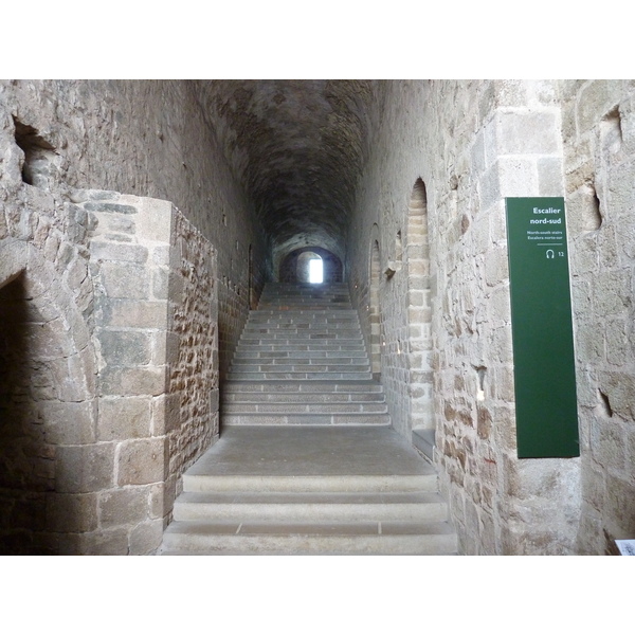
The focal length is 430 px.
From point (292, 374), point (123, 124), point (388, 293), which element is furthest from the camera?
point (292, 374)

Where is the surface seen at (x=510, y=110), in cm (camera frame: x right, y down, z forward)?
(113, -121, 249)

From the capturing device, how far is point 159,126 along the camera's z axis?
5145 mm

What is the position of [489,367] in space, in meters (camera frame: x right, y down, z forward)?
(1.06, 0.31, 2.64)

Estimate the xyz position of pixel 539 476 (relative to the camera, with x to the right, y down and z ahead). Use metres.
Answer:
(1.22, 0.88, 2.35)

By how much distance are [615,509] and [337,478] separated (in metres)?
2.14

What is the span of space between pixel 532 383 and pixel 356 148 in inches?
300

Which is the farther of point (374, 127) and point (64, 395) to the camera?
point (374, 127)

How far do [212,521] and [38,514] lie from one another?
1.21m

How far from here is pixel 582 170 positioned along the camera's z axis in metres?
2.32

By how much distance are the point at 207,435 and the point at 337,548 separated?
2.09 m

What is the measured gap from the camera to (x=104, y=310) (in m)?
3.18

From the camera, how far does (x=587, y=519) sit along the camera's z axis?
7.46 feet

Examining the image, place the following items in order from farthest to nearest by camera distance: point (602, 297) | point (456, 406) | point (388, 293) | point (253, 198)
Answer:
point (253, 198) > point (388, 293) > point (456, 406) > point (602, 297)

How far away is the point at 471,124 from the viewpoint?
9.48ft

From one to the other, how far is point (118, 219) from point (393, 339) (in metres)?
3.88

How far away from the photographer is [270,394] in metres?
6.68

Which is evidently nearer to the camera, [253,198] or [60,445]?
[60,445]

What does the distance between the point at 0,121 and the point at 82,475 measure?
2.28 m

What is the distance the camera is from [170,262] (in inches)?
136

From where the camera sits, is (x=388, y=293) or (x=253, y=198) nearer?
(x=388, y=293)

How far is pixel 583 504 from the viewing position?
232 cm

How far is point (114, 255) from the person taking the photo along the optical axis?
10.6 feet
